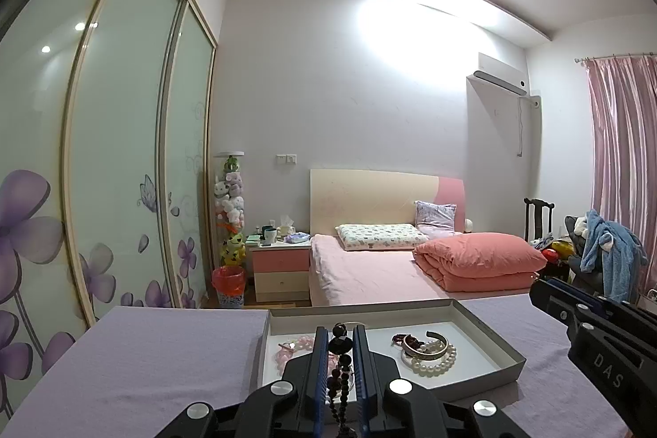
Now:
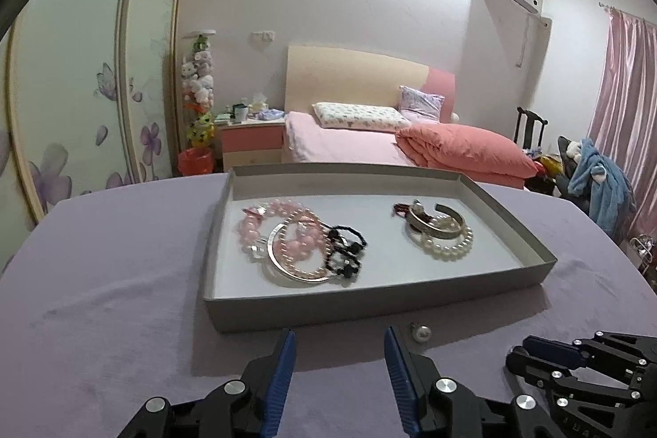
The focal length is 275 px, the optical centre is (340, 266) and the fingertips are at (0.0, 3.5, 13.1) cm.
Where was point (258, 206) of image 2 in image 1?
[289, 342]
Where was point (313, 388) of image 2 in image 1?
out of view
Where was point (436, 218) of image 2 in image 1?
[425, 343]
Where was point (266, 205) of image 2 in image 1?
[296, 340]
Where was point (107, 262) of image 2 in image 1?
[171, 372]
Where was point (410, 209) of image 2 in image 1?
[404, 339]
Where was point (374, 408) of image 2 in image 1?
out of view
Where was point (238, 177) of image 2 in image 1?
[274, 317]
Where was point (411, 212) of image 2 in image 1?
[405, 342]
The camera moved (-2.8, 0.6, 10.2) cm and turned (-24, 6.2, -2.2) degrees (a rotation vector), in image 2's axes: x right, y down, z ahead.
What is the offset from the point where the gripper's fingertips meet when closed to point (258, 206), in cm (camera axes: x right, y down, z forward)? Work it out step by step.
Same point in image 1: (289, 342)
Lens distortion: too large to triangulate
Depth by eye ≈ 26.7 cm
Right of the camera ≈ -8.4 cm
Down from the camera ≈ -6.1 cm
Offset = (right, down, depth) - fingertips = (-8.4, -6.1, 26.7) - (0.0, 3.5, 13.1) = (-8.4, -9.6, 13.6) cm
Between the fingers? no
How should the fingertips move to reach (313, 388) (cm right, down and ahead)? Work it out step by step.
Same point in image 1: out of view, so can't triangulate
Depth by eye ≈ 14.9 cm
Right of the camera ≈ -1.6 cm
Down from the camera ≈ 7.1 cm
Offset = (right, down, depth) - fingertips = (-1.6, 7.1, 14.9) - (0.0, 3.5, 13.1) = (-1.6, 3.6, 1.8) cm
Between the fingers? no
